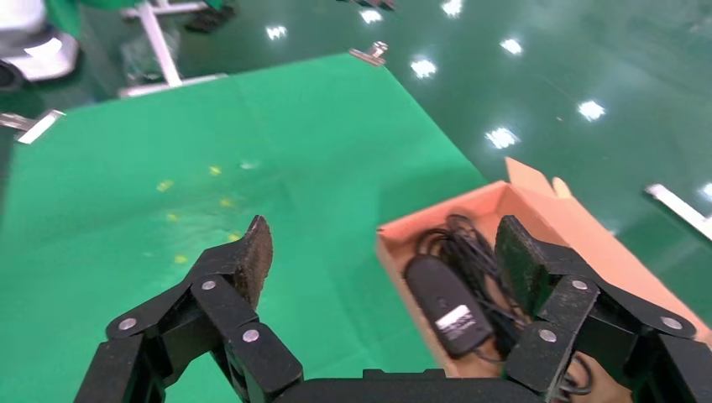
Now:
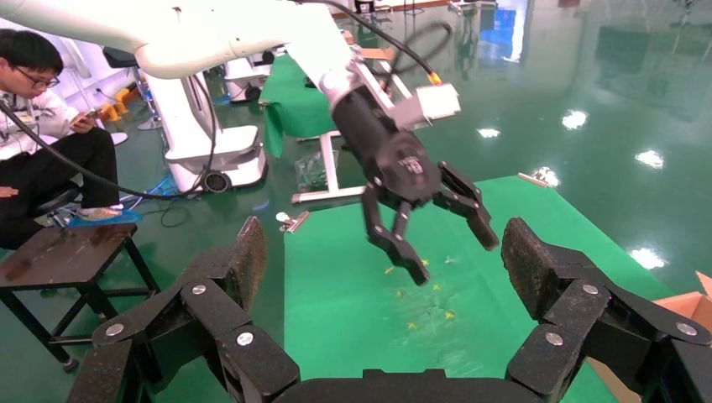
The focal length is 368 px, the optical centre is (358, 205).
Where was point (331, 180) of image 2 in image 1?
[167, 69]
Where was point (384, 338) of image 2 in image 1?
[141, 282]
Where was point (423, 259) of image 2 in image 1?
[213, 167]
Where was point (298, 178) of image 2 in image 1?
[125, 67]
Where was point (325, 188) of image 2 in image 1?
[162, 79]
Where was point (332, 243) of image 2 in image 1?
[89, 154]
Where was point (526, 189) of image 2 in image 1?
[357, 69]
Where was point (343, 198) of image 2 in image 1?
[189, 92]
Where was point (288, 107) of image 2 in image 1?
out of view
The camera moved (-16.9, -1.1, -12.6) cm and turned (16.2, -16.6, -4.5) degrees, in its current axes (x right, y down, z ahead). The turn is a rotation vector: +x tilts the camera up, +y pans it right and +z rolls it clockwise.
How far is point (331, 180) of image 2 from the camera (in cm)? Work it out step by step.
In image 1: (167, 69)
Lens distortion: small
With the camera's turn undone = (167, 69) rotated by (-16.2, 16.6, 4.5) degrees = (301, 178)
Parallax in x = 301 - 331 = -30 px
Pixels from centre = 301 - 358 = -57 px
Depth = (focal length * move right - pixels from centre * move ahead) / parallax = (368 * (-16.9) - (-57) * (-12.6)) / (-30) = (-6219.2 - 718.2) / (-30) = -6937.4 / (-30) = 231.2 cm
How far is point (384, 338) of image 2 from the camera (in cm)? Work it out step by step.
In image 1: (141, 282)
Lens distortion: small
With the camera's turn undone = (141, 282) rotated by (-16.2, 16.6, 4.5) degrees = (245, 370)
Parallax in x = 245 - 384 = -139 px
Pixels from centre = 245 - 358 = -113 px
Depth = (focal length * move right - pixels from centre * move ahead) / parallax = (368 * (-16.9) - (-113) * (-12.6)) / (-139) = (-6219.2 - 1423.8) / (-139) = -7643 / (-139) = 55.0 cm
